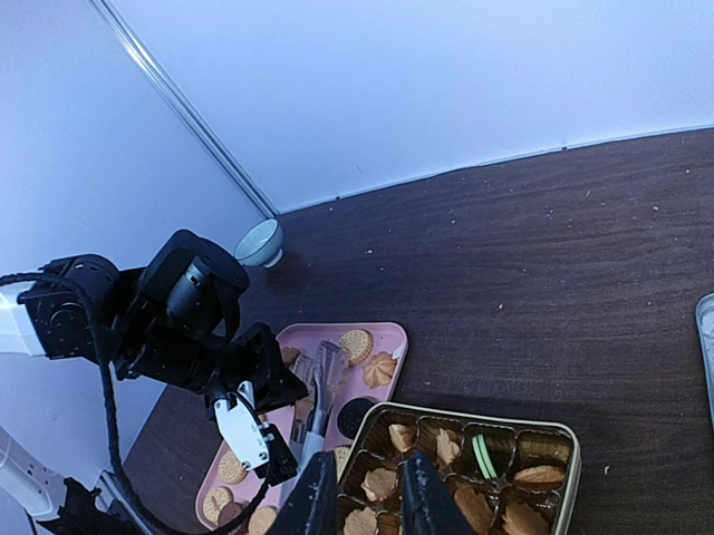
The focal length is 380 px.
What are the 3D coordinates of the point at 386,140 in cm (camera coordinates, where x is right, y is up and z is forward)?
(4.4, 22.6, 66.3)

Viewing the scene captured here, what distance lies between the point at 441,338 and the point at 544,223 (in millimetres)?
195

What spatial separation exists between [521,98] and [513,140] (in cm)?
7.8

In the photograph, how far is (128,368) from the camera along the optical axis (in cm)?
25.0

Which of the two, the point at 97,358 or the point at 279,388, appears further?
the point at 279,388

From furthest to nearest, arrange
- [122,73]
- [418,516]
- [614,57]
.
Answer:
[122,73] > [614,57] > [418,516]

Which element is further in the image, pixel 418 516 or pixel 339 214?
pixel 339 214

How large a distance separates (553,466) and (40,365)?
771 mm

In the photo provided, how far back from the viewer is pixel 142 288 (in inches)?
9.61

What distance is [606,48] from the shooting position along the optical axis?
0.384m

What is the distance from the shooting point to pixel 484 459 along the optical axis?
239 mm

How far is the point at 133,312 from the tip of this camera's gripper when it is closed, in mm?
229

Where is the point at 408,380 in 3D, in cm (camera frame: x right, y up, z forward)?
(4.9, -12.2, 38.6)

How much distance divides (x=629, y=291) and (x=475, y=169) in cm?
35.0

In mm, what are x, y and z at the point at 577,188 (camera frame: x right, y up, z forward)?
(283, 101, 438)

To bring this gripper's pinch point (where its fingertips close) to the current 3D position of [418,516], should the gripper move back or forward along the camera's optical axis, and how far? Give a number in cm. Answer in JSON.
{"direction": "back", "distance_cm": 2.7}

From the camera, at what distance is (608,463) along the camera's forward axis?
22.1cm

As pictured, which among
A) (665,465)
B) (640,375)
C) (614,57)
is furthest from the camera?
(614,57)

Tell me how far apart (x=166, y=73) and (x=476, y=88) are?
0.673 metres

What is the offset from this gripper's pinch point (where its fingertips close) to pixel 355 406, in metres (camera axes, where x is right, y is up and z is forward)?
(-0.009, -0.094, 0.289)

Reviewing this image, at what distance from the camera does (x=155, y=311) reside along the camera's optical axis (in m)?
0.252

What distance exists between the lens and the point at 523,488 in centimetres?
21.0

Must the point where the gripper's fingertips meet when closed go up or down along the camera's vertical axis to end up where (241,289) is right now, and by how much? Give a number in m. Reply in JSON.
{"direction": "up", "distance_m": 0.037}

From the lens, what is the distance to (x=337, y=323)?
51.1cm

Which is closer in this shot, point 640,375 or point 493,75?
point 640,375

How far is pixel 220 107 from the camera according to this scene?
2.434 ft

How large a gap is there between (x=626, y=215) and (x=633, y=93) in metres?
0.211
